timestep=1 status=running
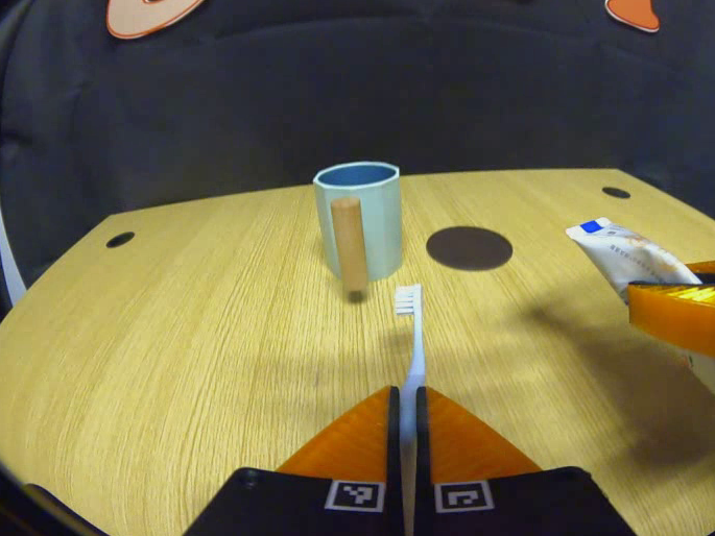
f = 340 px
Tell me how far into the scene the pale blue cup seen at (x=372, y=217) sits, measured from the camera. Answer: The camera is 301 mm from the pale blue cup seen at (x=372, y=217).
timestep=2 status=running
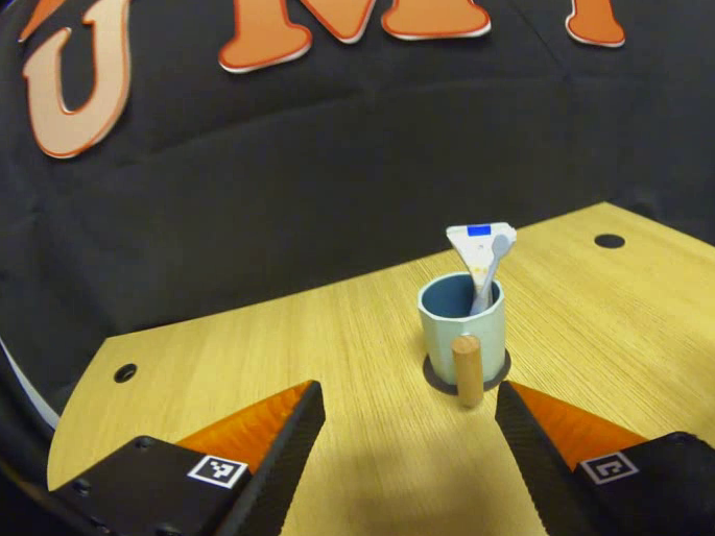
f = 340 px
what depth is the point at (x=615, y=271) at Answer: I'd say 354 mm.
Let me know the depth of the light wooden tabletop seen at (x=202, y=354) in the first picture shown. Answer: That's 282 mm.
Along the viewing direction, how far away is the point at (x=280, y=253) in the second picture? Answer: I'd say 376 mm.
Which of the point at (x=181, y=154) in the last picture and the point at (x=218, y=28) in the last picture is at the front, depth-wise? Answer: The point at (x=218, y=28) in the last picture.
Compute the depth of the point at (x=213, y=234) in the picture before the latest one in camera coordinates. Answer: It's roughly 481 mm from the lens.
